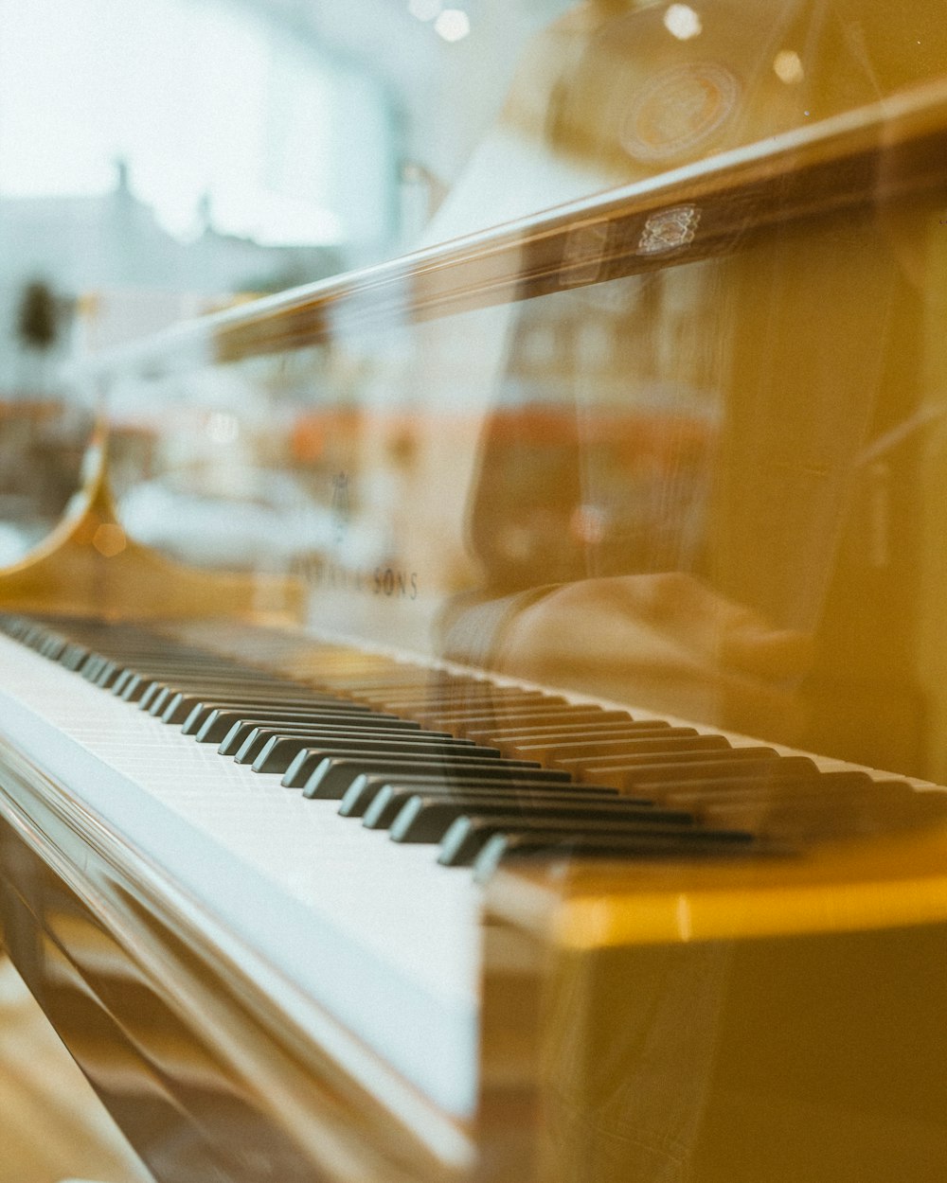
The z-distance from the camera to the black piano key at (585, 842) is 41.5 cm.
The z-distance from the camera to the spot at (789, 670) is 54.7 cm.
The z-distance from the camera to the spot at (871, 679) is 53.2 cm.
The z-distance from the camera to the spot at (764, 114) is 57.4 cm.
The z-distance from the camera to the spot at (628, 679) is 60.3 cm.
